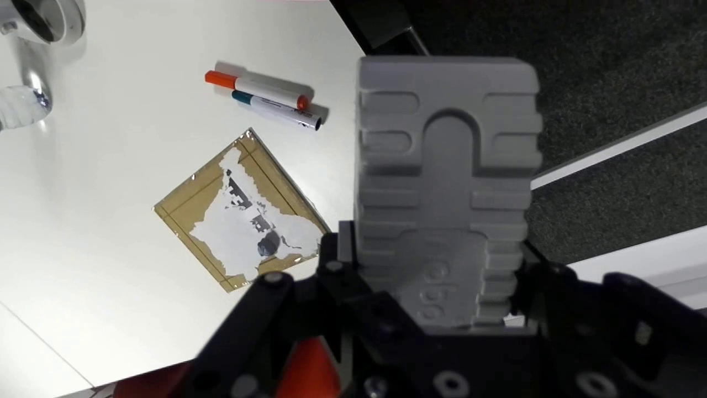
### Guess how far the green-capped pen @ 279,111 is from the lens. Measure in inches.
around 18 inches

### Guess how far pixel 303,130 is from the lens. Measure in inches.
around 19 inches

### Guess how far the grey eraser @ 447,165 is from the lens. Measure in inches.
around 5 inches

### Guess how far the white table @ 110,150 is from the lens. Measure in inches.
around 25 inches

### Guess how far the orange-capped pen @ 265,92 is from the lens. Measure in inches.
around 18 inches

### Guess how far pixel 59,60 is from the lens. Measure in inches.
around 23 inches

